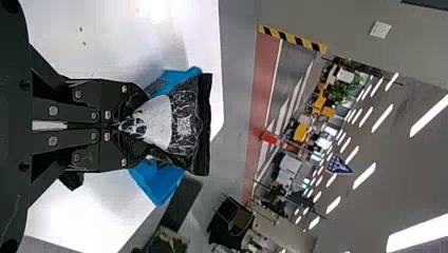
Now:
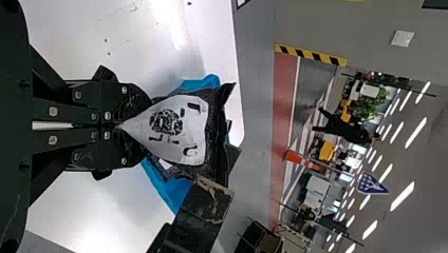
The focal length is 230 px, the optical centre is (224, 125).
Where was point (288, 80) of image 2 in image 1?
[270, 62]
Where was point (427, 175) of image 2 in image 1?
[387, 158]
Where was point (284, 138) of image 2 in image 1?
[262, 119]
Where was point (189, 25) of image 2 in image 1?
[173, 12]
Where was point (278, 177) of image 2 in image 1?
[253, 156]
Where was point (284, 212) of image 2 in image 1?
[257, 188]
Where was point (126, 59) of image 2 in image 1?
[104, 49]
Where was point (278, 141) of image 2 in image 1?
[255, 122]
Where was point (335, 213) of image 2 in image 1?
[304, 189]
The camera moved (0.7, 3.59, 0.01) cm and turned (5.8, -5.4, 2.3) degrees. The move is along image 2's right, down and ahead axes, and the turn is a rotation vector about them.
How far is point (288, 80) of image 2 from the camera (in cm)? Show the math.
Match in image 1: (270, 62)
Lens distortion: small
With the camera's turn undone = (270, 62) rotated by (-5.8, 5.4, -2.3) degrees = (290, 83)
Disparity in y = 83 − 80 = 3 px, too small to triangulate
Estimated depth ≈ 352.2 cm
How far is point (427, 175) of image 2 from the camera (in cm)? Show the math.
Match in image 1: (387, 158)
Lens distortion: small
With the camera's turn undone = (387, 158) rotated by (-5.8, 5.4, -2.3) degrees = (428, 178)
Disparity in y = 178 − 175 = 3 px, too small to triangulate
Estimated depth ≈ 432.7 cm
